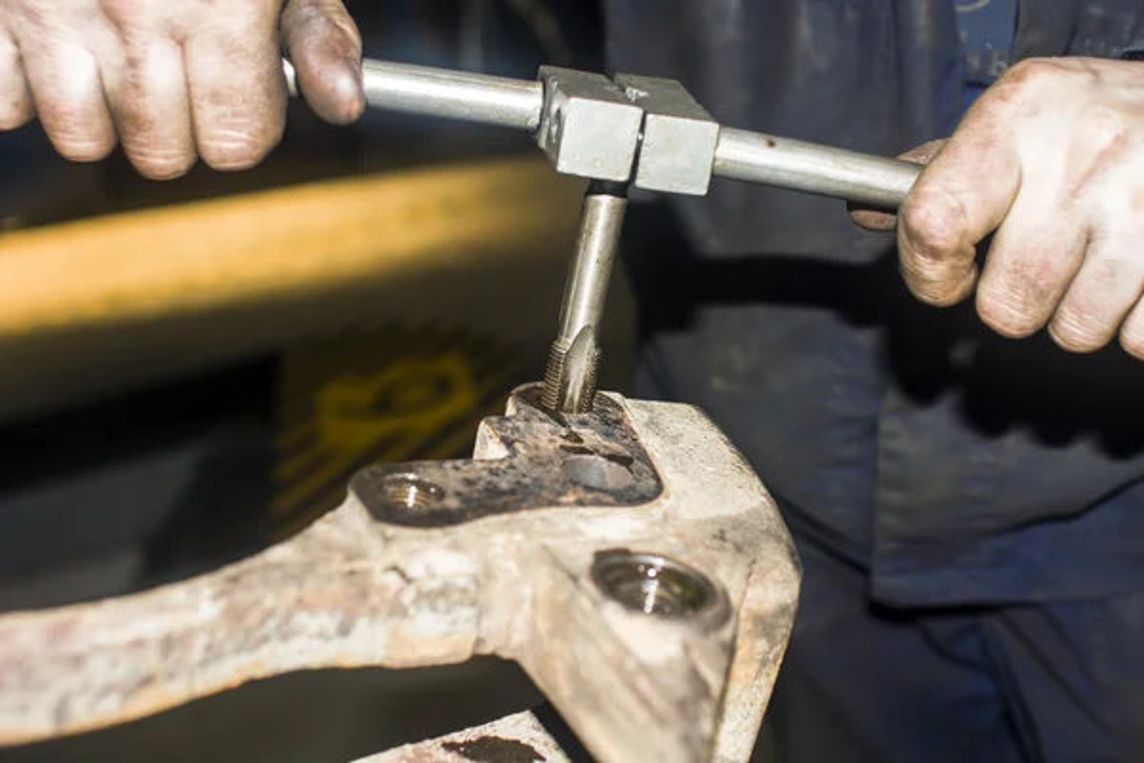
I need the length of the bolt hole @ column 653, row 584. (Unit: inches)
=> Maybe 1.5 inches.
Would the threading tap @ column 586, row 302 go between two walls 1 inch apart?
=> Yep.
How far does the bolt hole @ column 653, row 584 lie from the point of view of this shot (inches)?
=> 21.5 inches from the camera.
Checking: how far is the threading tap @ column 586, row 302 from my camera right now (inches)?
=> Close to 24.6 inches.
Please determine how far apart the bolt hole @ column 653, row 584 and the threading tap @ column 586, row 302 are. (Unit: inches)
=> The distance is about 4.7 inches.
